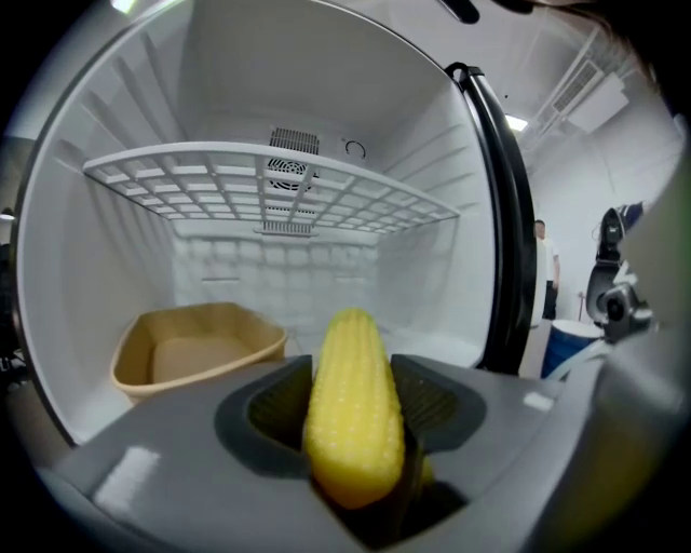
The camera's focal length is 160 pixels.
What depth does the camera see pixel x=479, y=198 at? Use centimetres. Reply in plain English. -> Looking through the camera, pixel x=479, y=198 is about 15.1 cm away.
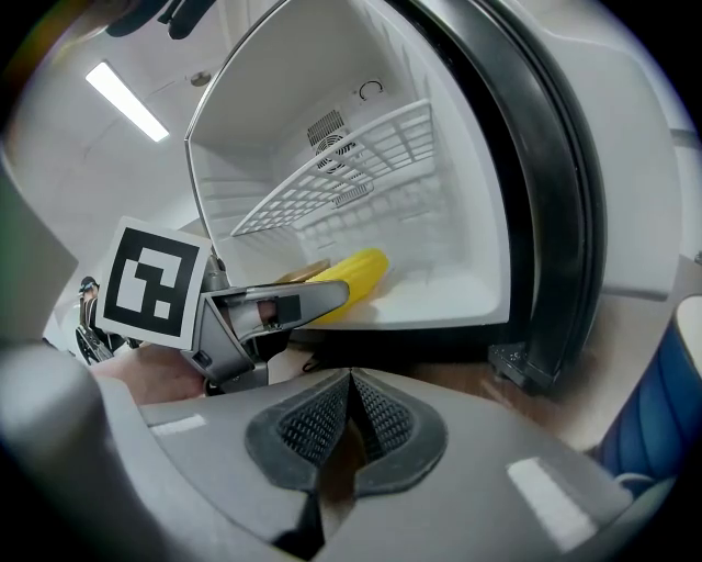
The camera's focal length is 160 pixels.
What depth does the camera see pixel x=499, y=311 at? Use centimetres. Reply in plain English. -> Looking through the camera, pixel x=499, y=311 is about 9.6 cm away.
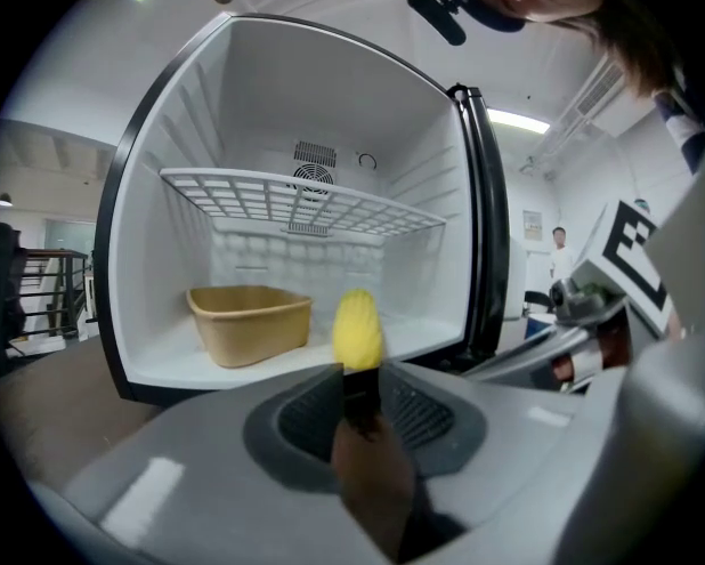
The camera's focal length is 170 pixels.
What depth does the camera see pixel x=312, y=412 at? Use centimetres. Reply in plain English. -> Looking through the camera, pixel x=312, y=412 is about 7.6 cm away.
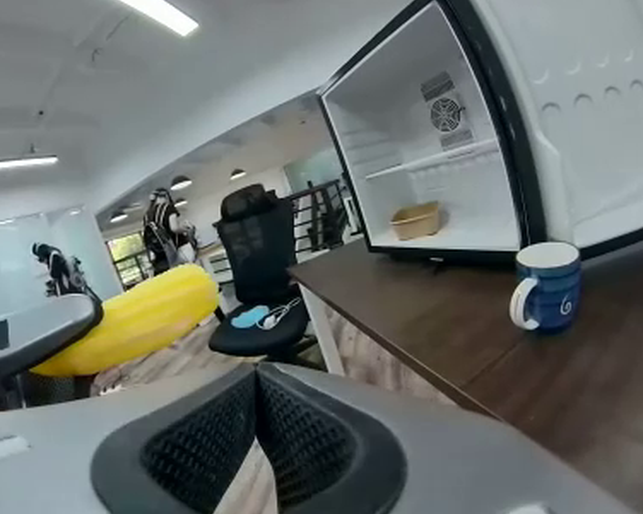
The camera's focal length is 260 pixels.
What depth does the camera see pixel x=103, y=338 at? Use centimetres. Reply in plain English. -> Looking through the camera, pixel x=103, y=338 is about 12.9 cm away.
